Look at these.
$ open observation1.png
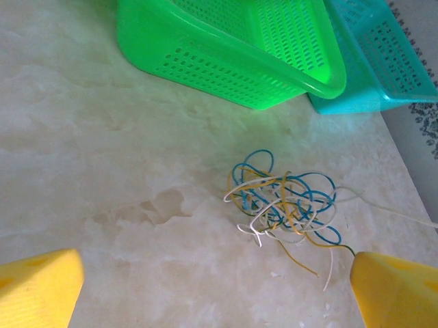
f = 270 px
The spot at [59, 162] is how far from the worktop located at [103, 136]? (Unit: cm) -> 3.9 cm.
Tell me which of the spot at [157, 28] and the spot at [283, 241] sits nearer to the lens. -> The spot at [157, 28].
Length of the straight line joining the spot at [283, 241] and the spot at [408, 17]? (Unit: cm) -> 68.9 cm.
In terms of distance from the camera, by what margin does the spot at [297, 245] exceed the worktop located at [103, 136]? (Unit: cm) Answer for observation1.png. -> 8.2 cm.
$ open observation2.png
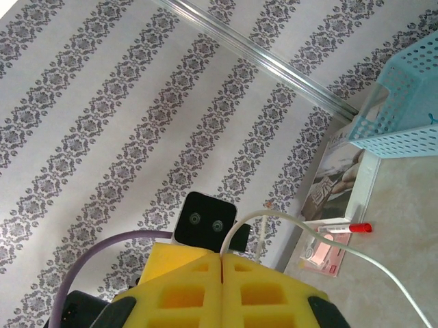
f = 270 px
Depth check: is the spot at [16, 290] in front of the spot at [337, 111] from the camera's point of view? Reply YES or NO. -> YES.
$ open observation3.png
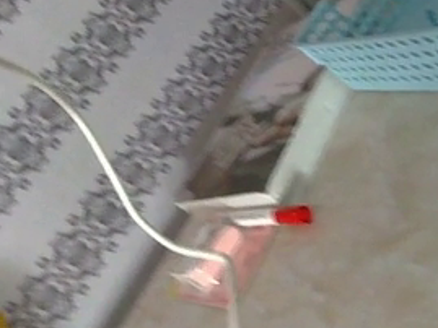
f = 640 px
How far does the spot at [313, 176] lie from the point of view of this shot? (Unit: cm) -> 61.9 cm.
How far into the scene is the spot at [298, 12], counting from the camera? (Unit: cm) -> 92.9 cm.
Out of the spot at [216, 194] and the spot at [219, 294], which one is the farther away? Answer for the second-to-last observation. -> The spot at [216, 194].
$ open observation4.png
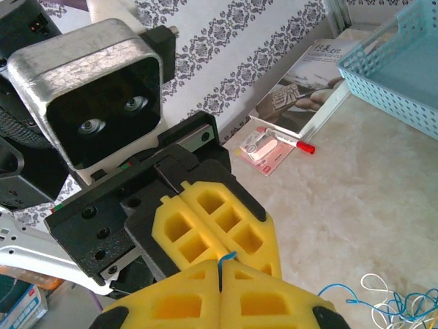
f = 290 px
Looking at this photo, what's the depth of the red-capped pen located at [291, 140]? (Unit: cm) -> 61.0 cm.
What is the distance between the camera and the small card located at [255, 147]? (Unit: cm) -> 64.6 cm.
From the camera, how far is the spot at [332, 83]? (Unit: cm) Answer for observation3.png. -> 64.4 cm.
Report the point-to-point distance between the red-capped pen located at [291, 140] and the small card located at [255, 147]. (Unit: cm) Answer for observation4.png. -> 8.1 cm.
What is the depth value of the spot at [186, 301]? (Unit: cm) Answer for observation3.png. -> 66.0 cm.
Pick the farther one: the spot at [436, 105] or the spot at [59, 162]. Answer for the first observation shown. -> The spot at [436, 105].
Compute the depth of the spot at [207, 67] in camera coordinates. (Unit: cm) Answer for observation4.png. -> 72.0 cm.
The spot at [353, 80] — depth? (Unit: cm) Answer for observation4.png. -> 55.6 cm.
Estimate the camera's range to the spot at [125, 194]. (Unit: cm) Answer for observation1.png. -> 20.8 cm.
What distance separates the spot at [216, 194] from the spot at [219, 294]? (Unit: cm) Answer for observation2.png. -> 66.3 cm.
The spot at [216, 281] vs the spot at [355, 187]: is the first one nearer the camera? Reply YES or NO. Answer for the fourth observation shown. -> YES.
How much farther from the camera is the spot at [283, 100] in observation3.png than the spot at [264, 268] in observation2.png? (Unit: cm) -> 60.1 cm.
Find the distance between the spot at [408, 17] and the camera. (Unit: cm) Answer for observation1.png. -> 64.3 cm.
